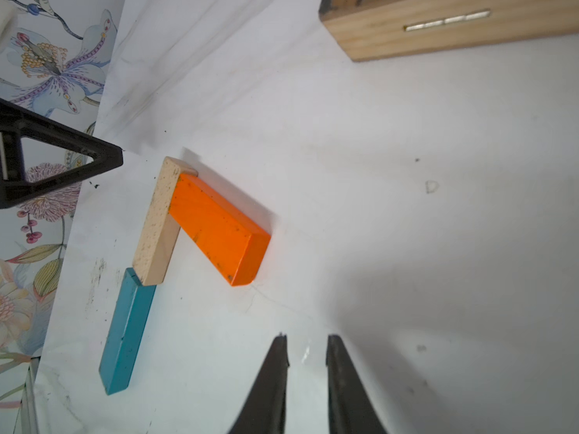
Across and up/down, how far is the orange block from where the TCP is pointing?

3.7 centimeters left, then 1.3 centimeters up.

how far ahead of the gripper tips is the teal bar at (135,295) along its axis

8.4 centimeters.

What's the sideways correction so the jaws line up with the teal bar?

12.9 centimeters left.

The orange block is how far from the camera?

13.3 centimeters.

